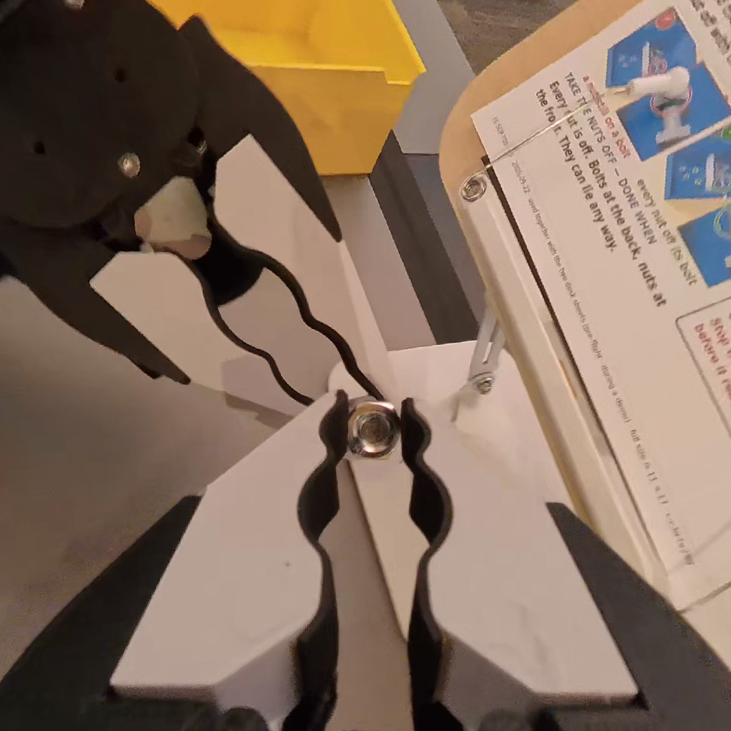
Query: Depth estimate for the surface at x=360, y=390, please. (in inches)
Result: 15.0 in
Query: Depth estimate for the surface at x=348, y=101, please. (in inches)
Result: 16.7 in
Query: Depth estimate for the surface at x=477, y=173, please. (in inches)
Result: 9.8 in
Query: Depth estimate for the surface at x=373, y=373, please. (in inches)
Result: 7.0 in
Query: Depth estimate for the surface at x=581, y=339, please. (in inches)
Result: 8.6 in
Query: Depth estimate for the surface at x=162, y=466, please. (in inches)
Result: 12.6 in
